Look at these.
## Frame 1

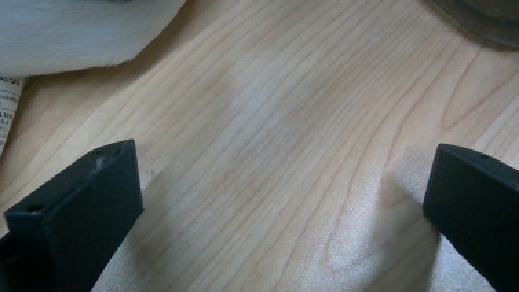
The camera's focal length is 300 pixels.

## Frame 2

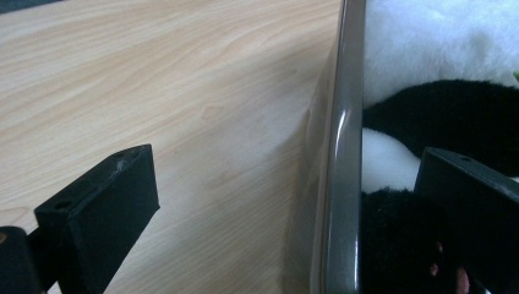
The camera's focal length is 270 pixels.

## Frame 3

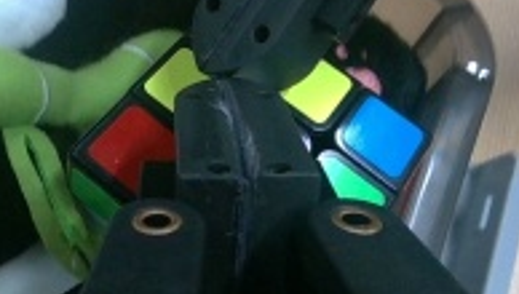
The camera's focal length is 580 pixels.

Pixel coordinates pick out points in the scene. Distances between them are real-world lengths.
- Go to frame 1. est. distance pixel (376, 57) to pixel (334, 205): 67 mm
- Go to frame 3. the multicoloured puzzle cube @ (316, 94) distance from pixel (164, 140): 32 mm
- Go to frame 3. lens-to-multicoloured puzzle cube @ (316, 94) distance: 114 mm
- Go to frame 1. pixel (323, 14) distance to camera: 134 mm
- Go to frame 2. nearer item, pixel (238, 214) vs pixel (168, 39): pixel (238, 214)
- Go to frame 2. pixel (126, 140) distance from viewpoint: 210 mm
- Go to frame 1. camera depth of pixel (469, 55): 125 mm
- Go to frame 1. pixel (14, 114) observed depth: 104 mm
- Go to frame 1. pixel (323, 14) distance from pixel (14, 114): 129 mm
